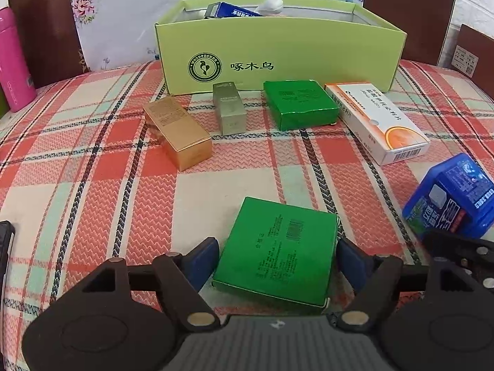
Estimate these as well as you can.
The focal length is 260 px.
the orange-and-white medicine box at 383,129 → the green box at 277,254 length	6 inches
the green box at 277,254 physical width	2 inches
depth at the orange-and-white medicine box at 383,129	9 inches
